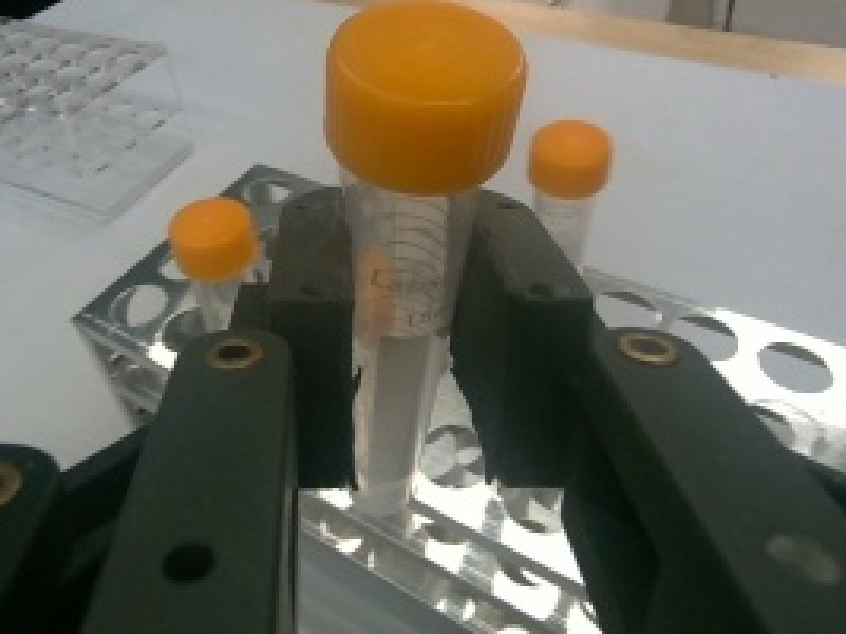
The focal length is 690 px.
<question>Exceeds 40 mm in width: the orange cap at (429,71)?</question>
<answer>No.</answer>
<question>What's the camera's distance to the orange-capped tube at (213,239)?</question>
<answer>~16.7 cm.</answer>
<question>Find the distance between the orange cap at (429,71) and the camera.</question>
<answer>~6.0 cm.</answer>
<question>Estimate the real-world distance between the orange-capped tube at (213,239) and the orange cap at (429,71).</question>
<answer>~11.4 cm.</answer>
